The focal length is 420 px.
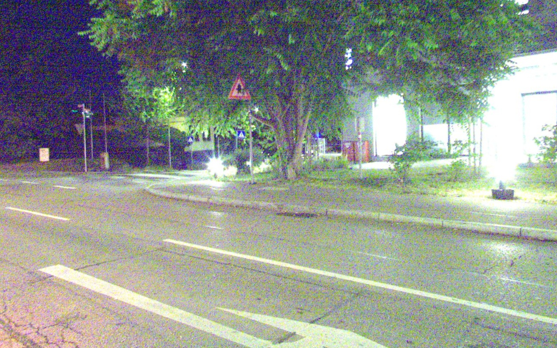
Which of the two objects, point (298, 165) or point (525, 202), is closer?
point (525, 202)

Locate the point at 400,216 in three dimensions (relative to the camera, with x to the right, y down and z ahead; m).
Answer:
(2.10, 0.71, 7.51)

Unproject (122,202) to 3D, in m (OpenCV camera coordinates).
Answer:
(-4.06, 0.72, 10.90)

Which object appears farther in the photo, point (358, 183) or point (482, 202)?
point (358, 183)

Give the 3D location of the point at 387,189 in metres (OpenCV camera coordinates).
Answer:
(2.73, 0.37, 10.83)

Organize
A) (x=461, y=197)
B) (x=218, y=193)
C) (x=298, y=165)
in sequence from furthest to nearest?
(x=298, y=165) > (x=218, y=193) > (x=461, y=197)

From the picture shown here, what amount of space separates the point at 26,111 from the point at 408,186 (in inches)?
1049

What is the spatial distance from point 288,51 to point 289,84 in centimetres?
302

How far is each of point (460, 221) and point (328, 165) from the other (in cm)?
1305

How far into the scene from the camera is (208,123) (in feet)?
46.7

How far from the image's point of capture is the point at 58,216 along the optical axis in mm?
8569

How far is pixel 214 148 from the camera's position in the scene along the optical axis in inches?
1988

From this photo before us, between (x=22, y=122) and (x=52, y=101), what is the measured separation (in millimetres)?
2617

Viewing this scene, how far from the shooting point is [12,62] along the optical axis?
92.0 feet

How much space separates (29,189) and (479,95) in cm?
1453

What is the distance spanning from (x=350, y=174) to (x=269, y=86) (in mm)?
6552

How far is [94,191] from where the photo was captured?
1377 centimetres

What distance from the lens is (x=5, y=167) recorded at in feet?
93.4

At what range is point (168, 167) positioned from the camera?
127ft

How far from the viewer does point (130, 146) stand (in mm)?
37750

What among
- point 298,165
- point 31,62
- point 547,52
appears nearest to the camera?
point 298,165

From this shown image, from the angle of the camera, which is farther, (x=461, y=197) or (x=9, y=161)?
(x=9, y=161)

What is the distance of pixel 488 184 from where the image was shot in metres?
11.0
